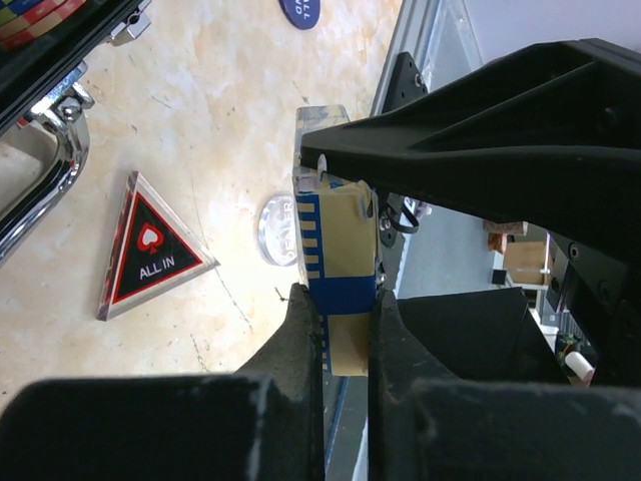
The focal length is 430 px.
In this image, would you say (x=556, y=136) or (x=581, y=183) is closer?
(x=581, y=183)

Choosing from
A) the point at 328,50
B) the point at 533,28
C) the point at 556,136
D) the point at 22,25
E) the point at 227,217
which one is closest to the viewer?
the point at 556,136

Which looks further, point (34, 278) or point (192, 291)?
point (192, 291)

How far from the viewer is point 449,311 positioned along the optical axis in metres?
0.16

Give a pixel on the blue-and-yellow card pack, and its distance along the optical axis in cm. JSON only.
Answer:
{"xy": [339, 241], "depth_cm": 11.6}

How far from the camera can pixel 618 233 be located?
7.1 centimetres

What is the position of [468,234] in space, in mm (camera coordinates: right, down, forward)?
(236, -9, 675)

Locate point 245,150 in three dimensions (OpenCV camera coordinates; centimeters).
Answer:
(-4.7, -5.7, 27.8)

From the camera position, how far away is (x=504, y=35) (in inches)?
25.08

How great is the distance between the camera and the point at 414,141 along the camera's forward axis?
0.11 m

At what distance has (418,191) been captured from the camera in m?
0.10

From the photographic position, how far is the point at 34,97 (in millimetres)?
147

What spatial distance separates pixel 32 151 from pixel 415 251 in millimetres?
394

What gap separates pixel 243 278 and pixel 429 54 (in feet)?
1.23

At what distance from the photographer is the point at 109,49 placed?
205 mm

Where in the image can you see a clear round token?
(276, 215)

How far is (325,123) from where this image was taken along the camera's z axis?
0.521 feet

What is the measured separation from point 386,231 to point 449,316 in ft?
0.90
